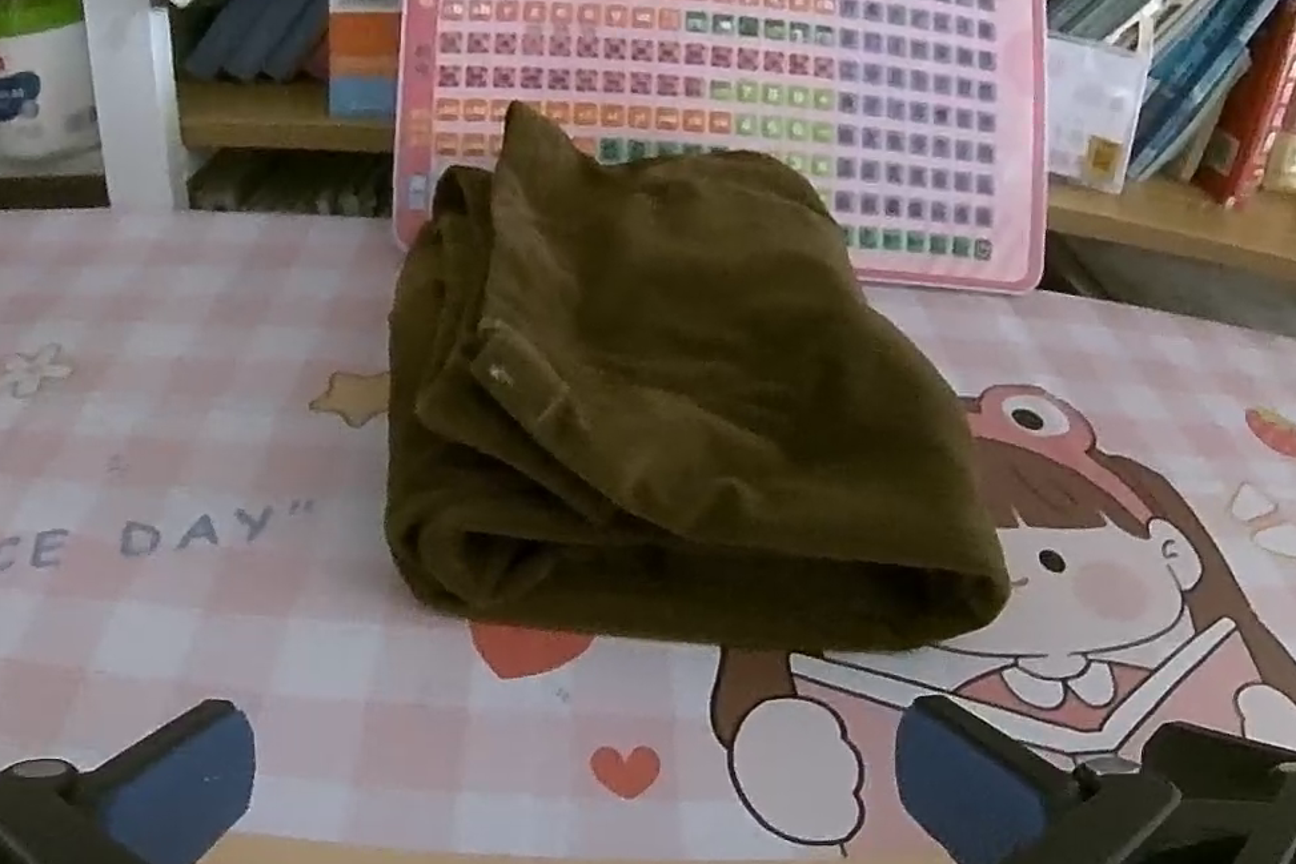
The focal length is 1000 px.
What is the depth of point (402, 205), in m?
0.423
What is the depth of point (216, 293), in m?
0.405
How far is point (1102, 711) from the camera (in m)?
0.250
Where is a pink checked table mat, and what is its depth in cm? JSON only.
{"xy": [43, 589], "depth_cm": 26.1}
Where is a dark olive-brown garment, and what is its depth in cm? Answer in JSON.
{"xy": [682, 402], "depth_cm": 27.1}
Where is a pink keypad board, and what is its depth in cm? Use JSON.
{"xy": [722, 43], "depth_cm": 41.9}
